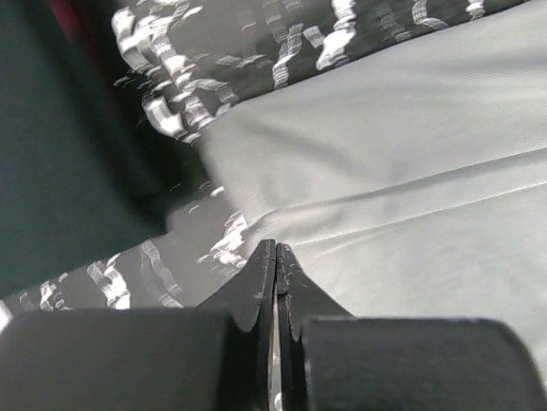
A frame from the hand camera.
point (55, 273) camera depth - 22 centimetres.
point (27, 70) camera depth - 18 centimetres.
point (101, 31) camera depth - 23 centimetres.
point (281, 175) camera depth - 22 centimetres.
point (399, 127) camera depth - 21 centimetres.
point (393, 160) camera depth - 22 centimetres.
